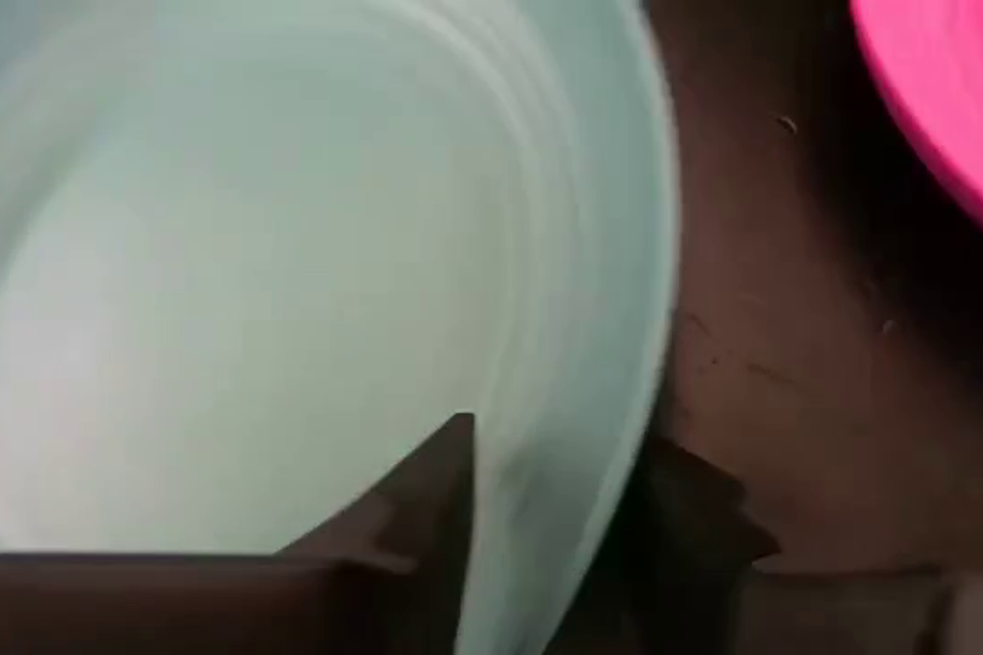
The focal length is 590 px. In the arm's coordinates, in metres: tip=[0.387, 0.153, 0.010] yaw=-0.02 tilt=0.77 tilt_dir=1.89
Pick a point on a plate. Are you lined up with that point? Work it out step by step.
Plate: at (286, 221)
Going straight down, the gripper lands at: (545, 444)
Offset right in the image: about -0.068 m
Offset up in the image: about 0.064 m
Image right, in the arm's axes = (cos(yaw), sin(yaw)) = (cos(-0.02), sin(-0.02)) = (1.000, -0.020)
Image up, in the arm's axes = (-sin(yaw), cos(yaw)) = (0.020, 1.000)
Move = offset right * image right + offset up * image up = -0.068 * (1.000, -0.020) + 0.064 * (0.020, 1.000) = (-0.067, 0.065) m
Target = tip + move = (0.387, 0.153) + (-0.067, 0.065) = (0.320, 0.218) m
Distance to move = sqrt((-0.067)^2 + 0.065^2) = 0.093 m
Lined up (within 0.02 m)? 0.093 >= 0.02, so no
